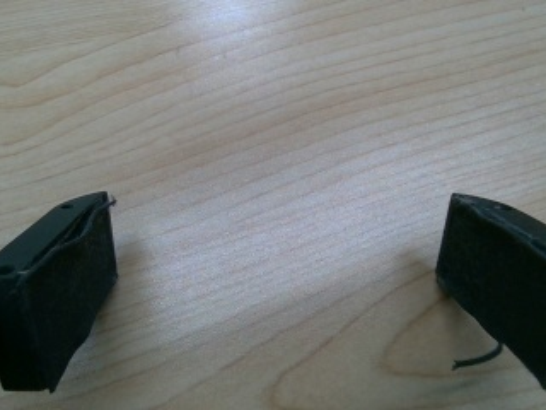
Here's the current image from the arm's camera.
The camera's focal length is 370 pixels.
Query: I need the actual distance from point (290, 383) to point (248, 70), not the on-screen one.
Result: about 10.1 cm
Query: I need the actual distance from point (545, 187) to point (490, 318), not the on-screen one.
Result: about 6.3 cm
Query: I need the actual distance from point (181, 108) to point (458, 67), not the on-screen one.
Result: about 9.9 cm
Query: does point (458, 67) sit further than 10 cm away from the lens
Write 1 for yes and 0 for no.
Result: 1
